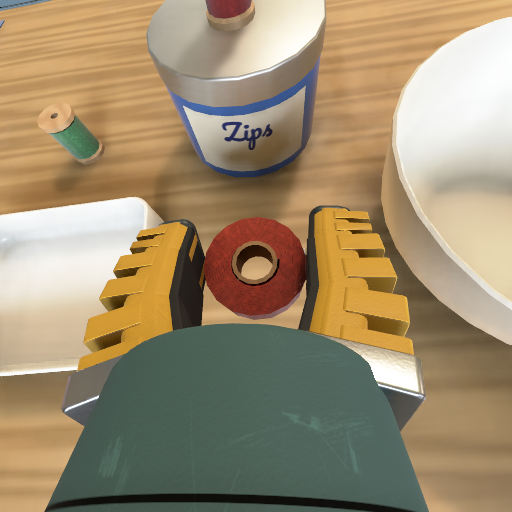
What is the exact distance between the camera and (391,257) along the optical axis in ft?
0.617

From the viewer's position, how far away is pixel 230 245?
0.125 meters

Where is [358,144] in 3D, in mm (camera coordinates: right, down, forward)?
(93, -102, 228)

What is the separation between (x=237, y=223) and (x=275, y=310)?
4.8 cm

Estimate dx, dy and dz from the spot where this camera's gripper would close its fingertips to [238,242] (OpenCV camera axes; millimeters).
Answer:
(-7, -5, 7)

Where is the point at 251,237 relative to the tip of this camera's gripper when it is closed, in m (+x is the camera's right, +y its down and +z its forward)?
(-0.001, -0.008, 0.007)

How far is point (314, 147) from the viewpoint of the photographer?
0.762 ft

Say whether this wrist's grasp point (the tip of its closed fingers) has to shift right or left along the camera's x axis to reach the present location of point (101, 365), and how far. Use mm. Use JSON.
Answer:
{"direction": "left", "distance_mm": 36}

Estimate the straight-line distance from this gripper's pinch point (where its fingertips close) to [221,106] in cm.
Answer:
10.7

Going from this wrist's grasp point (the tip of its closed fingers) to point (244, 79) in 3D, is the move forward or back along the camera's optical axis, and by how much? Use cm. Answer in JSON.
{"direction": "forward", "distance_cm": 2.8}

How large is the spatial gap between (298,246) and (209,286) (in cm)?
4.7

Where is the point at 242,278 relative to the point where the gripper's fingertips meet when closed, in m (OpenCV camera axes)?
(-0.005, 0.012, -0.001)

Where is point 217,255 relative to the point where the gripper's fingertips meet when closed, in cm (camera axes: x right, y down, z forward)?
(-1.7, 0.1, 0.5)

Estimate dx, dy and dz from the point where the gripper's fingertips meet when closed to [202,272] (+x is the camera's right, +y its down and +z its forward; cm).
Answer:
(-2.5, 1.0, 0.5)

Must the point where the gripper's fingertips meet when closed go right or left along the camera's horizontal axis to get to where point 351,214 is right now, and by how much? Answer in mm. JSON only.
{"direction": "right", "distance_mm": 41}

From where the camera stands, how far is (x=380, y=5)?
0.295 m

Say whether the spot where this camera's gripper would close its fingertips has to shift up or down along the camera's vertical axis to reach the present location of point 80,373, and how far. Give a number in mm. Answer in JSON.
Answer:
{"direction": "down", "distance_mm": 29}

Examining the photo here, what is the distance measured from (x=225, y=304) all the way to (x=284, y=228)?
47 mm

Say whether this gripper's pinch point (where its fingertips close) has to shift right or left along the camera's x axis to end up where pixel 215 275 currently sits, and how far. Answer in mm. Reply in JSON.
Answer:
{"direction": "left", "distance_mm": 18}

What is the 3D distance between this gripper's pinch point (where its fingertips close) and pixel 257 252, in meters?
0.015
